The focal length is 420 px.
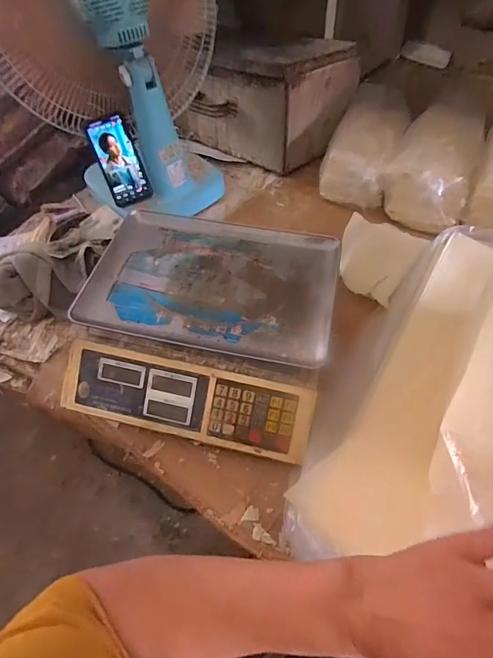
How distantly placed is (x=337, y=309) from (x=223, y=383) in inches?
10.22

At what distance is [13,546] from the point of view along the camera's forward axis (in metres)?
0.95

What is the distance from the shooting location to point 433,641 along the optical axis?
0.21 metres

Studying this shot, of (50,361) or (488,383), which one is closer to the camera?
(488,383)

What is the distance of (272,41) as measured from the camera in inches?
55.18

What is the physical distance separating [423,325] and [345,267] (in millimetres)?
189

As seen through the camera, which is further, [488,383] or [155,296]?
[155,296]

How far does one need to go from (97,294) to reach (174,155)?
0.35 m

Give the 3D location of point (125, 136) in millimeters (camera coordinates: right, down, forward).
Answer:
(-220, -348, 758)

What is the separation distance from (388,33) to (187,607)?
143.3 centimetres

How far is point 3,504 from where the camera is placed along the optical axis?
99.9 cm

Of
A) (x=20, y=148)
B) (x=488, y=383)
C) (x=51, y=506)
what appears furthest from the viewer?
(x=20, y=148)

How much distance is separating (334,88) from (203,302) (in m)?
0.60

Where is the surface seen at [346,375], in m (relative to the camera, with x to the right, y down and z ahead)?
(0.144, 0.068, 0.603)

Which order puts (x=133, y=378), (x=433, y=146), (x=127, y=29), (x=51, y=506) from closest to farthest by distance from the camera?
(x=133, y=378) < (x=127, y=29) < (x=433, y=146) < (x=51, y=506)

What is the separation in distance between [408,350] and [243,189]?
52.2 centimetres

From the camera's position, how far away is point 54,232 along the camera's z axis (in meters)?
0.81

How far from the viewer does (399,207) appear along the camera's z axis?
0.78 m

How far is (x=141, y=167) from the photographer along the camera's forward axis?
78.5cm

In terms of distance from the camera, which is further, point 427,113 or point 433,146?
point 427,113

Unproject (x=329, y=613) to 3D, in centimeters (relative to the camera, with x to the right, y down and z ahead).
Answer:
(4.8, 16.4, 24.1)

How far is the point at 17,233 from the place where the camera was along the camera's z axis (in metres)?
0.85

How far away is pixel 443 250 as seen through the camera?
644 mm
